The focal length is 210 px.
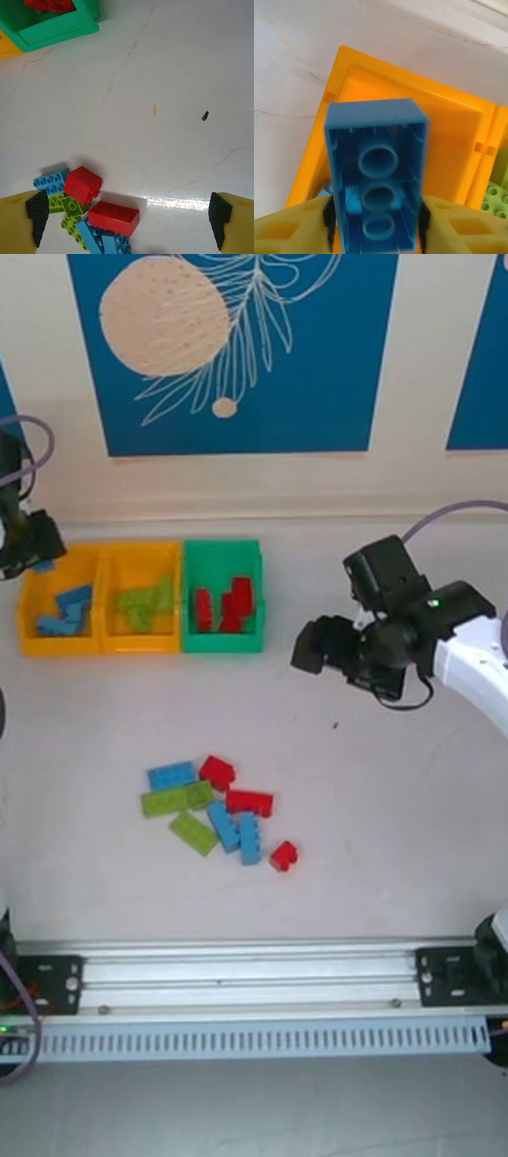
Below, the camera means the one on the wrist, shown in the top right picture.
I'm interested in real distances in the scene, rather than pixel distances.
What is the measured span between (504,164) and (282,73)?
24.6 cm

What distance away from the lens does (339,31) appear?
20.9cm

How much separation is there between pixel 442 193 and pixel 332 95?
0.114 metres

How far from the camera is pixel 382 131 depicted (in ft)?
0.275

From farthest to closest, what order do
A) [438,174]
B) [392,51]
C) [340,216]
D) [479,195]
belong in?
1. [392,51]
2. [438,174]
3. [479,195]
4. [340,216]

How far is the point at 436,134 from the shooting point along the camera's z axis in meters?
0.211

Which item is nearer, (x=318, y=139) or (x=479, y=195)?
(x=318, y=139)

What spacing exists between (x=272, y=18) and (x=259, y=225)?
0.199 m

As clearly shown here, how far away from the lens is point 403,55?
223 millimetres

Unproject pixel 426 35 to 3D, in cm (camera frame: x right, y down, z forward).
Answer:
(4.8, -9.8, 22.7)

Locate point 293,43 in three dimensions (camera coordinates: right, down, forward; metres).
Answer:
(-0.084, -0.080, 0.201)

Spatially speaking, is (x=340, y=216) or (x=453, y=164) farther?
(x=453, y=164)

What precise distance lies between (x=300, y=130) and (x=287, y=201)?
8.7cm

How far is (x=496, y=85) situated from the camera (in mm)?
246

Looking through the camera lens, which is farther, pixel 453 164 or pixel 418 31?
pixel 418 31

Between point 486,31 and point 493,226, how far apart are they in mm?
239

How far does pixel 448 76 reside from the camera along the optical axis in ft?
0.767

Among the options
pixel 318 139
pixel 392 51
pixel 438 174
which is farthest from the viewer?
pixel 392 51

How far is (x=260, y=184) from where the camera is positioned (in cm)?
19.9

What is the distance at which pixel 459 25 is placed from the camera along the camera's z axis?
0.769ft

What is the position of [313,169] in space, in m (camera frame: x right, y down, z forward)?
(-0.043, 0.027, 0.134)

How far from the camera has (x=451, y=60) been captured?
0.234 m

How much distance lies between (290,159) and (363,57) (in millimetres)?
127
